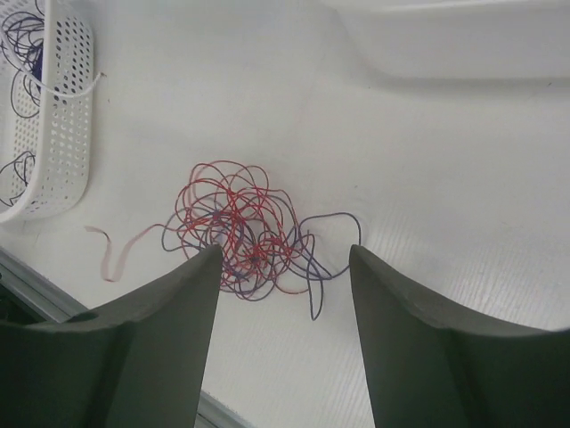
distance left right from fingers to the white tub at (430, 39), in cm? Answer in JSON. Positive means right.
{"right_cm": 10.3}

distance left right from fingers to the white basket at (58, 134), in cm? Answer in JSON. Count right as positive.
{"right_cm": -28.2}

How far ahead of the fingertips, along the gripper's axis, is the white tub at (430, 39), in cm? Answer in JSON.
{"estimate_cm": 17.0}

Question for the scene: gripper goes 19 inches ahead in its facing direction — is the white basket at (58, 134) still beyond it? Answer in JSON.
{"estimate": false}

